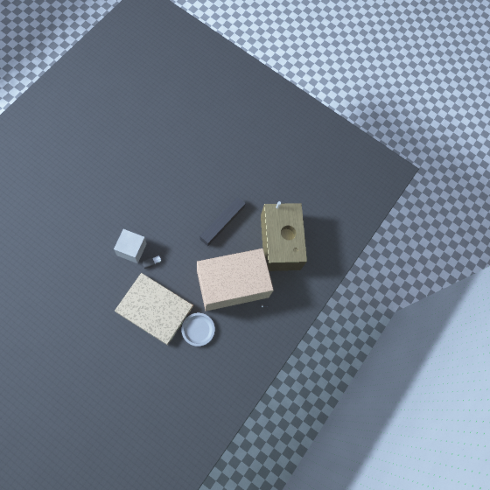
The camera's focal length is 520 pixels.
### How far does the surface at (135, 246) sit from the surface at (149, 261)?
5 centimetres

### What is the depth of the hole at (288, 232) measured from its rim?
2 centimetres

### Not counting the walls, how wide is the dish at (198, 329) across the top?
6 centimetres

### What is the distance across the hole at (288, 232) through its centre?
3 centimetres

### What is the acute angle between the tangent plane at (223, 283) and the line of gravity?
90°

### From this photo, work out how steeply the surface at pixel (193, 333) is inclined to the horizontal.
1°

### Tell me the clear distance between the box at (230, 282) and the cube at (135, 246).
12 centimetres

